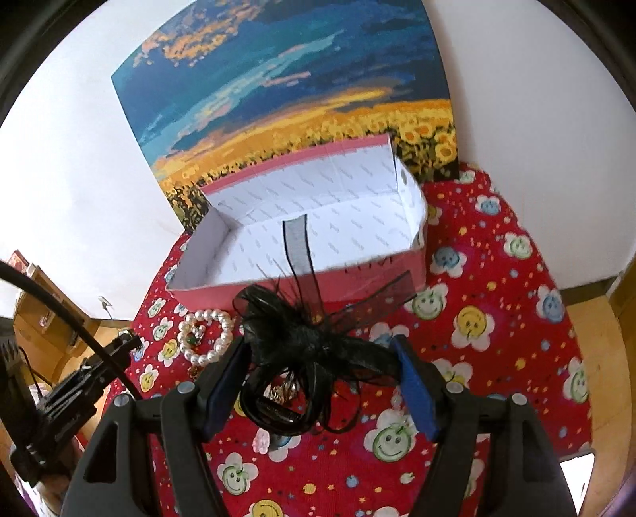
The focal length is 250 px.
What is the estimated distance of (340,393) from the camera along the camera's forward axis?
16.9 cm

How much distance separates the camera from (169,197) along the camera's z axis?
383 mm

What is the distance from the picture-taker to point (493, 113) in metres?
0.238

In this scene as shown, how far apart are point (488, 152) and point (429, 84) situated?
0.162m

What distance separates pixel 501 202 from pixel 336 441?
1.034ft

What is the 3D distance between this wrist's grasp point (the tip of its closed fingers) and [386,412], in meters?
0.079

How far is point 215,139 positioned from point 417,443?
0.425m

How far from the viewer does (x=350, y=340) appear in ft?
0.322

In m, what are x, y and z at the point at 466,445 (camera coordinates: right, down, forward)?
(0.038, 0.043, 0.042)

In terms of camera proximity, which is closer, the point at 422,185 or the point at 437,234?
the point at 437,234

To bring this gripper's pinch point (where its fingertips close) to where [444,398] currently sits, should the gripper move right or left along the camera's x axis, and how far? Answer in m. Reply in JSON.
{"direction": "right", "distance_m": 0.040}

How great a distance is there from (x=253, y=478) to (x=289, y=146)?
37.4 centimetres

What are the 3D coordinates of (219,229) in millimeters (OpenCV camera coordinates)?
(-157, -72, 357)

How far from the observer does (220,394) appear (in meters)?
0.070

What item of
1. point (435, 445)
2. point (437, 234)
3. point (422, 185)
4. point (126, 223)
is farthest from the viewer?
point (126, 223)

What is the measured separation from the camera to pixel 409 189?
0.803 ft

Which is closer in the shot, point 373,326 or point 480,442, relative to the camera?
point 480,442

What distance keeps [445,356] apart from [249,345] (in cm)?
14.2

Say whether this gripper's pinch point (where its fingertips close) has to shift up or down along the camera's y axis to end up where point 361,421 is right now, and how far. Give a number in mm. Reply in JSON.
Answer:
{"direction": "down", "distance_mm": 67}

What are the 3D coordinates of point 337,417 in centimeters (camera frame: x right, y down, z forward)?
(1.4, 10.4, 15.7)

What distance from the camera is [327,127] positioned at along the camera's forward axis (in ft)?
0.908

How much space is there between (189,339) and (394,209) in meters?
0.288

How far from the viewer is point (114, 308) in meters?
0.984

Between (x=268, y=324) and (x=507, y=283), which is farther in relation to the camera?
(x=507, y=283)

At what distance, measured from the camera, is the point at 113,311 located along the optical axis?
1021mm

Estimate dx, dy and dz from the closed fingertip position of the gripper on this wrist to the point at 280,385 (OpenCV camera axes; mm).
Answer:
(-32, 51, 51)

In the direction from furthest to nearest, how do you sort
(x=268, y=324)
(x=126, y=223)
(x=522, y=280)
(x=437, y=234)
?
(x=126, y=223)
(x=437, y=234)
(x=522, y=280)
(x=268, y=324)
